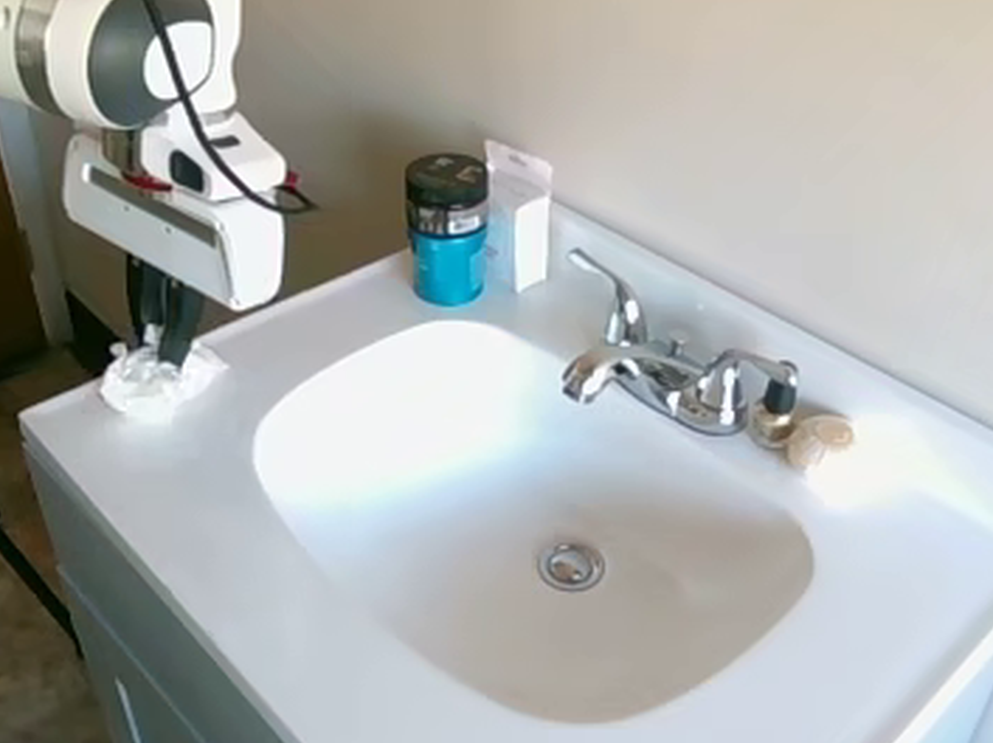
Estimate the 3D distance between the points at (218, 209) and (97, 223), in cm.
15.1
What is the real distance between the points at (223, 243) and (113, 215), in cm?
12.7
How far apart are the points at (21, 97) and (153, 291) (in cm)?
22.0
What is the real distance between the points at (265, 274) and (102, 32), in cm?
20.3
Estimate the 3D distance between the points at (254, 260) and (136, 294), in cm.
14.0
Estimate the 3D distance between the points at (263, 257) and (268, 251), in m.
0.006
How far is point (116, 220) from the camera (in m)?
0.798
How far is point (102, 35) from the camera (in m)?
0.601
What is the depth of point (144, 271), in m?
0.812
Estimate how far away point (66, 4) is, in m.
0.602
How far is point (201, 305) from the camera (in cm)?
80.9
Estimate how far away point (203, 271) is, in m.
0.755
